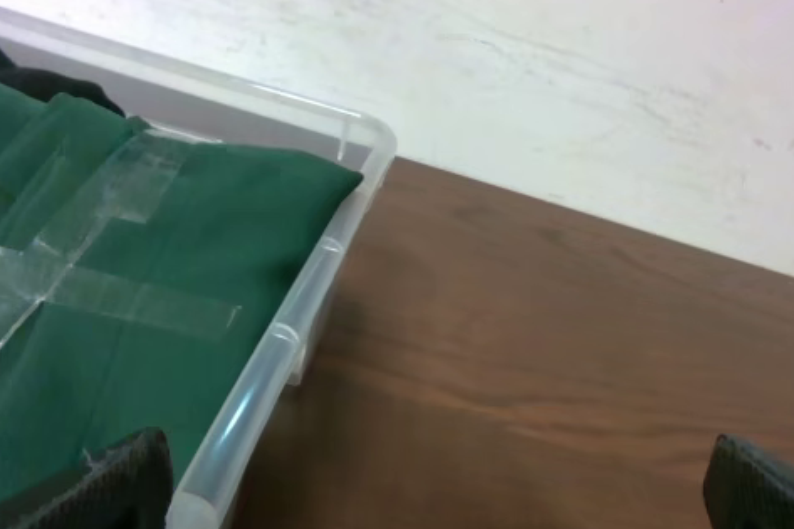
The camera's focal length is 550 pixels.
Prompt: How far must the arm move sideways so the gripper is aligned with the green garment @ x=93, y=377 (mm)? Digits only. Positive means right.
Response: -93

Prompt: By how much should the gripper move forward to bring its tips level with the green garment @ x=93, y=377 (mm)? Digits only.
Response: 49

